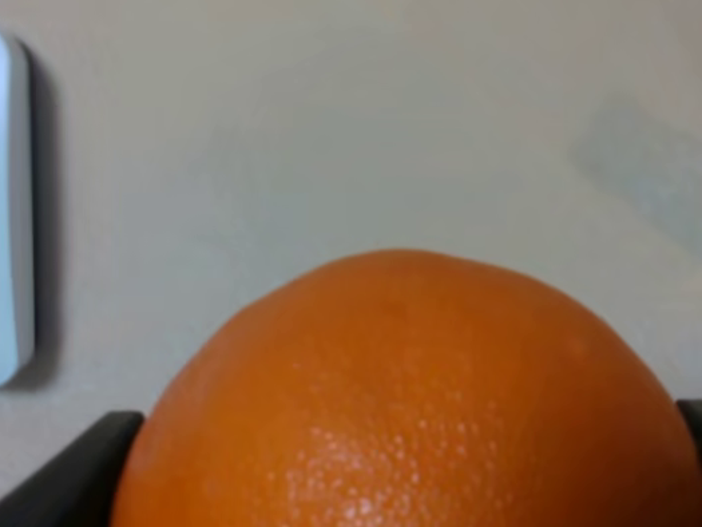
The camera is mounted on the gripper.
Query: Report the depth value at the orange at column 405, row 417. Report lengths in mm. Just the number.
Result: 83
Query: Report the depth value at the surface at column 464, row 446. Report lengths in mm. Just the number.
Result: 81
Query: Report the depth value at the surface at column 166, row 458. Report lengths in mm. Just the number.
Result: 93
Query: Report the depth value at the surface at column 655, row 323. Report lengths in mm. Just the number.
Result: 302
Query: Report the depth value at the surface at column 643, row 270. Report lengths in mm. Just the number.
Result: 299
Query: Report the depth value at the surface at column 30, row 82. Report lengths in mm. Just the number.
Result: 310
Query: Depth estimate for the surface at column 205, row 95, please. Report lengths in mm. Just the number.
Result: 305
